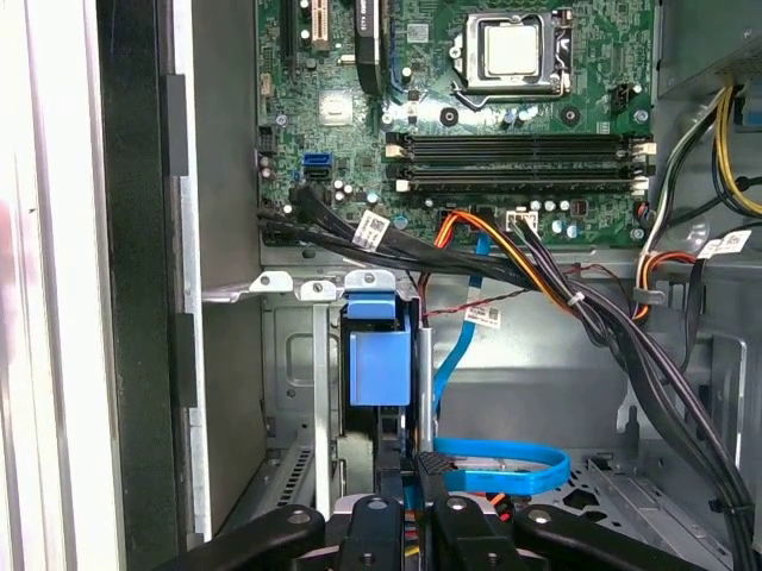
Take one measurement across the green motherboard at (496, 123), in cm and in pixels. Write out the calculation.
Real span ≈ 24.5 cm
Opposite edges: (258, 123), (649, 123)
Span in pixels = 649 - 258 = 391 px
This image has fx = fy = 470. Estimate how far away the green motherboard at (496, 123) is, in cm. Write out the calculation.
Depth = focal length · real span / span in pixels = 470 · 24.5 / 391 = 29.5 cm
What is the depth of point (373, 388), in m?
0.17
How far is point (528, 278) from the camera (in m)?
0.25
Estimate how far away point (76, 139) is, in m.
0.32
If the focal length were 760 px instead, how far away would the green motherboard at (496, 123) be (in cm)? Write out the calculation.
Depth = focal length · real span / span in pixels = 760 · 24.5 / 391 = 47.6 cm
